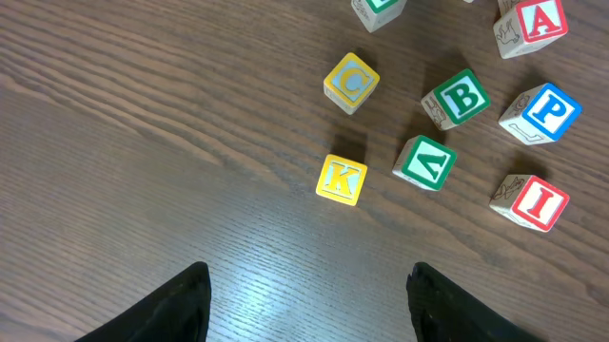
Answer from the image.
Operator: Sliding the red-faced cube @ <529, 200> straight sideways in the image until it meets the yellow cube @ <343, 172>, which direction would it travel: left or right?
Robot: Left
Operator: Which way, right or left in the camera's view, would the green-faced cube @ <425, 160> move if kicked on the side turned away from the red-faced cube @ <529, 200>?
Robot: Right
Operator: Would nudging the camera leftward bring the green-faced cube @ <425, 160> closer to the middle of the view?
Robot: No
